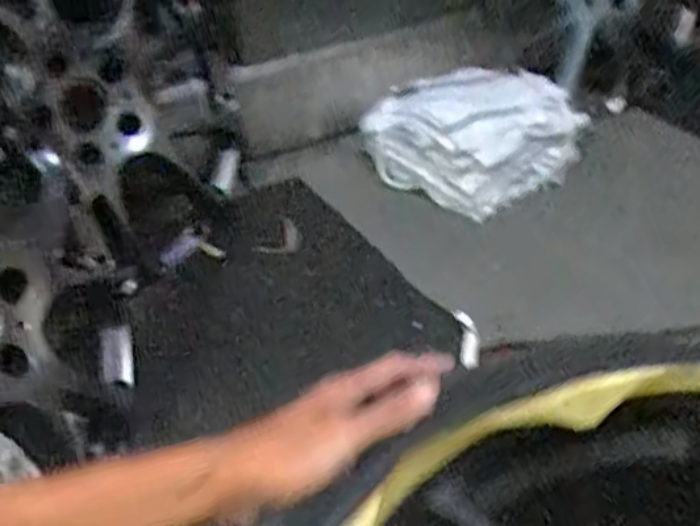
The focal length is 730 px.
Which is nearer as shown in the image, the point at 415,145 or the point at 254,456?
the point at 254,456

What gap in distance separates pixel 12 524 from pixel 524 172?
84.5 cm

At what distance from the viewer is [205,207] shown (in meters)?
1.113

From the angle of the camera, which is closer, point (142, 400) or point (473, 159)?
point (142, 400)

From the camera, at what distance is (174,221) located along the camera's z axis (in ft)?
3.645

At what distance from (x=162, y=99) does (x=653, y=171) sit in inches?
33.68

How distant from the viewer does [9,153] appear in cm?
76.0

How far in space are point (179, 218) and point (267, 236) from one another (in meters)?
0.181

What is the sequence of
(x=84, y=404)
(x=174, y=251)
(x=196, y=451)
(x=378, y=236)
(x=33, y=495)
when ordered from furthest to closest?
1. (x=378, y=236)
2. (x=174, y=251)
3. (x=84, y=404)
4. (x=196, y=451)
5. (x=33, y=495)

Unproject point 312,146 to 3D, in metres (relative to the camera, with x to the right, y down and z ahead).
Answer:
(-0.062, -0.192, 1.207)

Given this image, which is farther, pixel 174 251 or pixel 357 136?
pixel 357 136

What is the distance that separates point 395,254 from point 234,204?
0.265m

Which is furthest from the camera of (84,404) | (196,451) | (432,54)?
(432,54)

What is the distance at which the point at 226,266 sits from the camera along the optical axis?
1031 mm

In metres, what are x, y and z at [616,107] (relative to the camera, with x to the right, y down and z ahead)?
(0.449, -0.263, 1.235)

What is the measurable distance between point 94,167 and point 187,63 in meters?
0.250

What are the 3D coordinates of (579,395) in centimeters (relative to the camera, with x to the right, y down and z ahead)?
(13.2, 7.6, 42.0)

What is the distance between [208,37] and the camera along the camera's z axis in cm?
92.2

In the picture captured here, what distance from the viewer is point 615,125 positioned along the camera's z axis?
1.252 m

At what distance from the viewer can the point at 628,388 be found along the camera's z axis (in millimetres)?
418

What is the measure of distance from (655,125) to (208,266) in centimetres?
81.1

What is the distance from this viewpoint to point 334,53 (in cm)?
111.6

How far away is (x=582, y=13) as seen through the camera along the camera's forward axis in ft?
3.719
